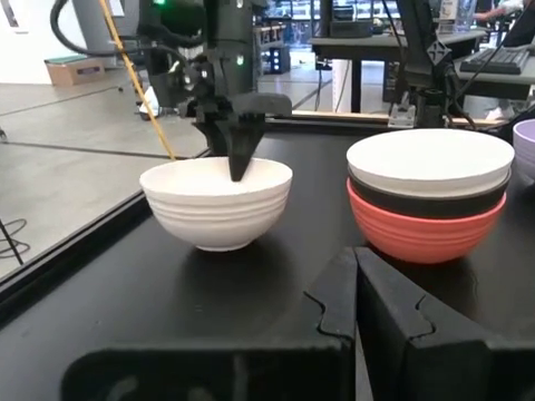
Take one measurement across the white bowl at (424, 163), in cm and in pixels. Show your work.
Actual size ≈ 13.6 cm
Opposite edges: (349, 163), (511, 163)
Size in the image = 511 - 349 = 162 px
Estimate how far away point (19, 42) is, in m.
5.179
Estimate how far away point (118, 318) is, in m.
0.311
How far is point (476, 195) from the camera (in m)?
0.291
